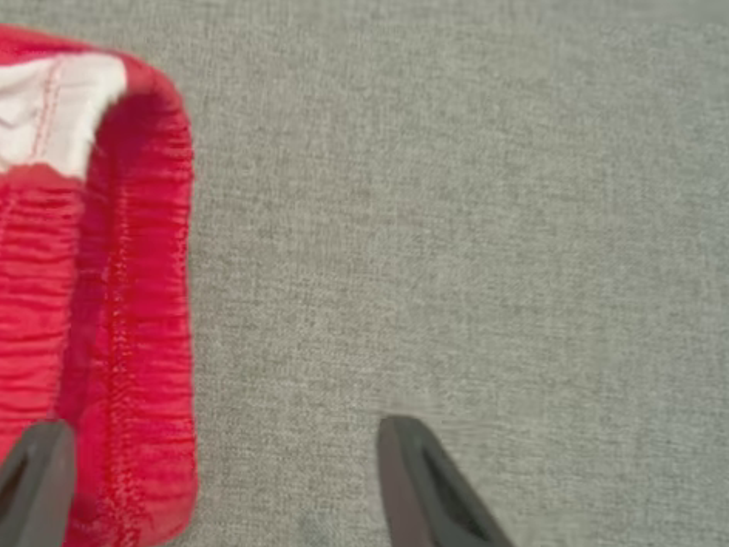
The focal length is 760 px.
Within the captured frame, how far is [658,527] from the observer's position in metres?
0.203

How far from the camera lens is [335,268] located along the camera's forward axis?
202mm

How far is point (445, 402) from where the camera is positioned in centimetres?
19.8

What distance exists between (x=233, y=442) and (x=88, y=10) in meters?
0.129

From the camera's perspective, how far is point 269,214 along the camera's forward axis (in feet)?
0.666

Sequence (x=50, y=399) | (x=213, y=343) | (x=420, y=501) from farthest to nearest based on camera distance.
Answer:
1. (x=213, y=343)
2. (x=50, y=399)
3. (x=420, y=501)

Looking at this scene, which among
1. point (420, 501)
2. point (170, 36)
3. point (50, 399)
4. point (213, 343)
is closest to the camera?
point (420, 501)

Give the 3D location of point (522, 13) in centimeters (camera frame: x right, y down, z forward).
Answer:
(4.6, -7.8, 25.9)

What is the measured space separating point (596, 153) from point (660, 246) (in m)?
0.032

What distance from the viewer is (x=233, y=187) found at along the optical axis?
203 millimetres

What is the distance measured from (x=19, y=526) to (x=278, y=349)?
11.4cm

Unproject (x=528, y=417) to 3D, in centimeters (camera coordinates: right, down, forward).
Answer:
(4.1, 3.7, 20.3)

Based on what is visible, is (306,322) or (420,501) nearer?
(420,501)

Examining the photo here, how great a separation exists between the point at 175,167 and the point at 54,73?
28 mm

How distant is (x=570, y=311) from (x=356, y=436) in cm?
7.0

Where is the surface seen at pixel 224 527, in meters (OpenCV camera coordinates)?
(-0.031, 0.058, 0.169)

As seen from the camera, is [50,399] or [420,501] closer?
[420,501]

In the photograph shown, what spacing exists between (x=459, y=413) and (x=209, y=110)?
104 millimetres

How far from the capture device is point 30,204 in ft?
0.414

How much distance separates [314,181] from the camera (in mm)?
211

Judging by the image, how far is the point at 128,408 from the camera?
0.139 meters

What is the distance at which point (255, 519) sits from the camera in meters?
0.172
